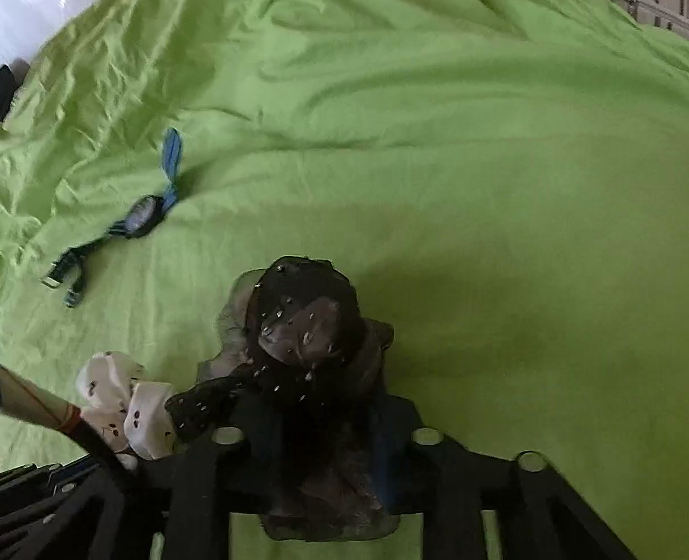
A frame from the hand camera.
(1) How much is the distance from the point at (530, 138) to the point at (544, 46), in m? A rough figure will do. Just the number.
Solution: 0.07
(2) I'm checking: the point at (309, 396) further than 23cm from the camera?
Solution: no
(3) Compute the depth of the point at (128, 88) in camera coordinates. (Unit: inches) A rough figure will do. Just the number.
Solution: 10
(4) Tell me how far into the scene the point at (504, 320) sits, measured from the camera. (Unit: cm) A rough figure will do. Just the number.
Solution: 12
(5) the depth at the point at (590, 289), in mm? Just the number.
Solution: 108
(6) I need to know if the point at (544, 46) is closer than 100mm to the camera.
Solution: no
